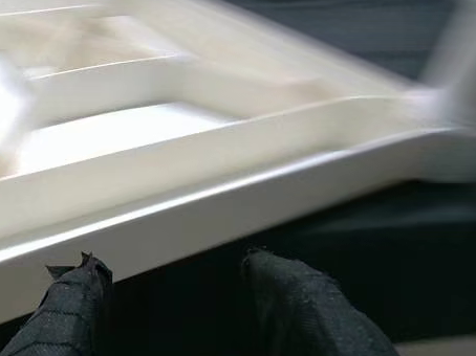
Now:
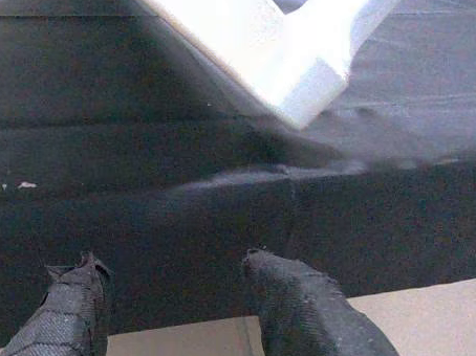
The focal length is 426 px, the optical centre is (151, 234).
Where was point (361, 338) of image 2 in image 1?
on the gripper
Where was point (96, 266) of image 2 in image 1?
on the gripper
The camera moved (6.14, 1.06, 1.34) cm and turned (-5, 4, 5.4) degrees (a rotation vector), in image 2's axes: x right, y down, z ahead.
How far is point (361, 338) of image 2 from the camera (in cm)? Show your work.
In image 1: it moves with the camera, so can't triangulate
Depth by eye: about 6.5 cm
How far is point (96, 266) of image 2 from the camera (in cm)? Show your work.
In image 1: it moves with the camera, so can't triangulate
Depth by eye: about 9.6 cm
